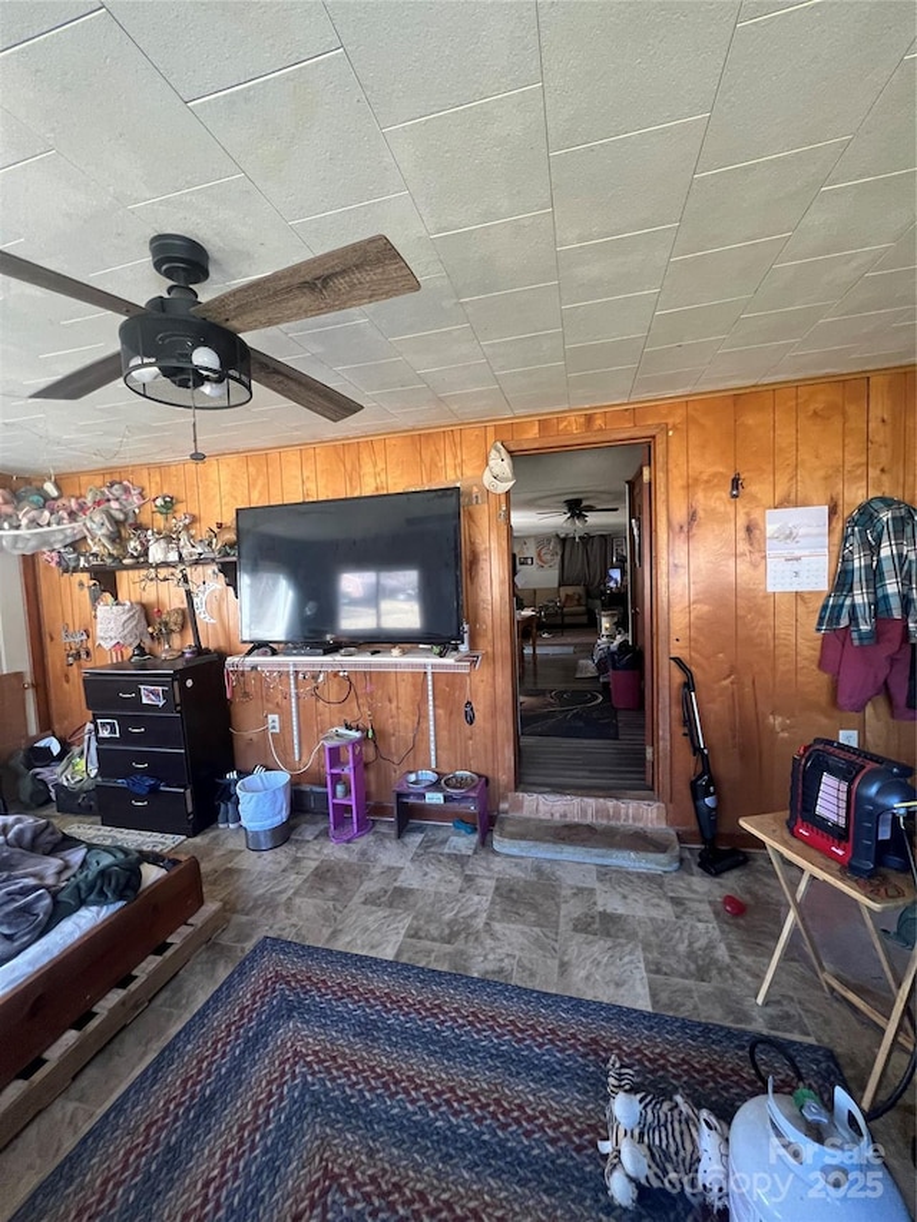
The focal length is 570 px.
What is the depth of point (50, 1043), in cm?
149.9
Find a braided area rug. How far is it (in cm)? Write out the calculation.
Location: (387, 1099)
Endpoints: (20, 1208), (828, 1053)
Apparent size = √((828 - 20)² + (1208 - 1053)²) = 823 px
Real size ≈ 201.8 cm
Distance = focal length × real size / apparent size = 570 × 201.8 / 823 = 139.8 cm
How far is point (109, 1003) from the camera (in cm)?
159.3
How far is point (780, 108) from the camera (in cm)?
108.4
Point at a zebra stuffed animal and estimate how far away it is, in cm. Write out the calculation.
Location: (661, 1145)
Endpoints: (608, 1102), (727, 1198)
Apparent size = √((727 - 608)² + (1198 - 1102)²) = 153 px
Real size ≈ 33.3 cm
Distance = focal length × real size / apparent size = 570 × 33.3 / 153 = 124.1 cm
